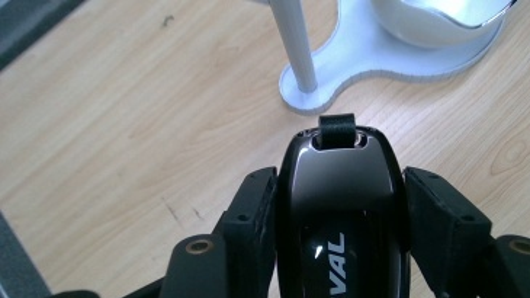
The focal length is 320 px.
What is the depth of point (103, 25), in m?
0.372
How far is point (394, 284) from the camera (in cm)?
8.8
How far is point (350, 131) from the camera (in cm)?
9.2
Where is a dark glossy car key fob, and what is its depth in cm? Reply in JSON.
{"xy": [340, 214], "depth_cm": 8.9}
